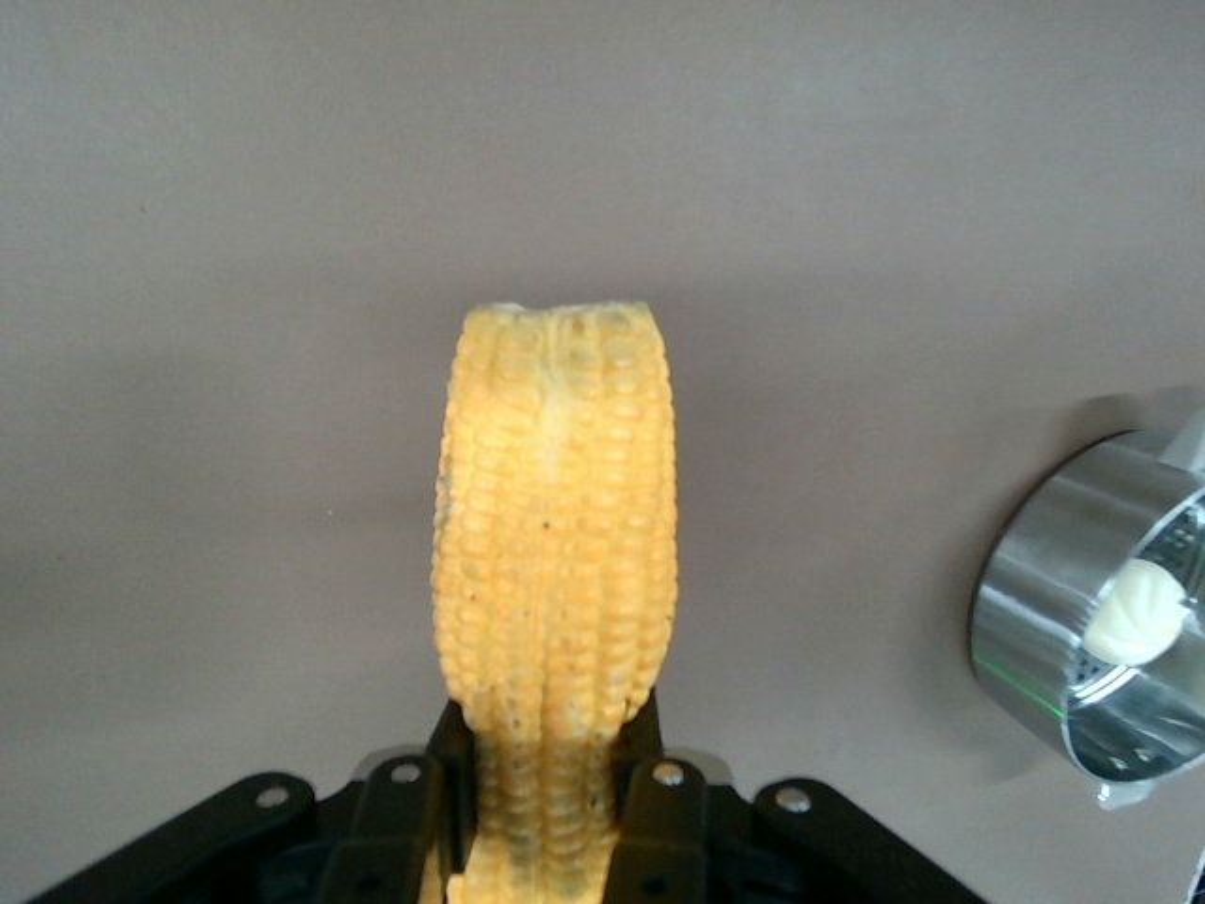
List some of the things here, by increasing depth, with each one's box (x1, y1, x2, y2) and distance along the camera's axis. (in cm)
- metal cylindrical container: [970, 431, 1205, 783]; 44.5 cm
- white round object: [1083, 559, 1188, 667]; 50.1 cm

